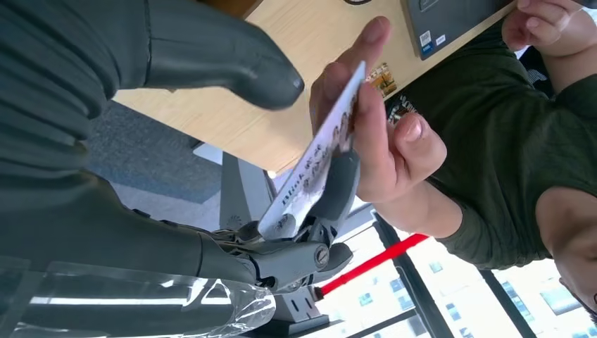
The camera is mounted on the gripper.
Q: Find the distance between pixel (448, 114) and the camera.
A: 707 mm
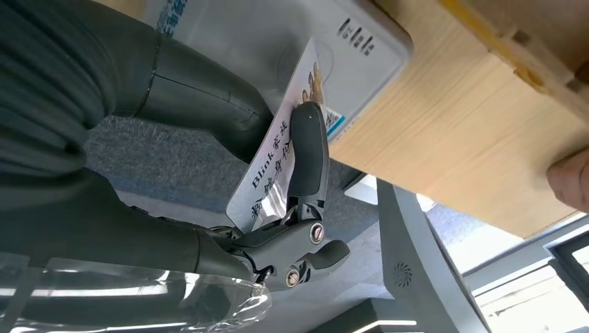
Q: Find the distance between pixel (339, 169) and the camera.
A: 1364 mm
